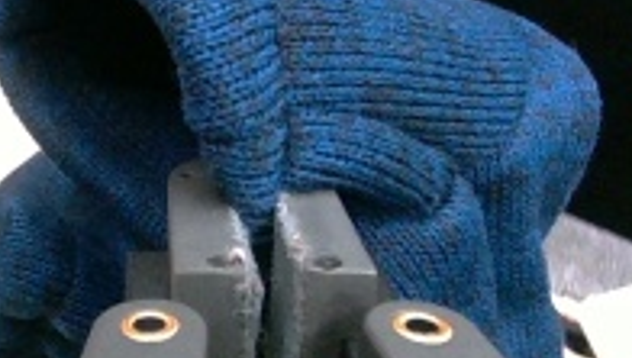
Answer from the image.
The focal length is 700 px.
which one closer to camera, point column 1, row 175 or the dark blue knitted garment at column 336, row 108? The dark blue knitted garment at column 336, row 108
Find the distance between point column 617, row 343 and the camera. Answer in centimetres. Approx. 29.5 cm
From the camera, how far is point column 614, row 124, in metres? Approx. 1.174 m
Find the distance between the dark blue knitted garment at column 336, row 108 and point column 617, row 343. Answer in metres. Approx. 0.232 m
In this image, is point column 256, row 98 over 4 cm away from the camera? Yes
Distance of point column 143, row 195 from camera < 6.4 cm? No
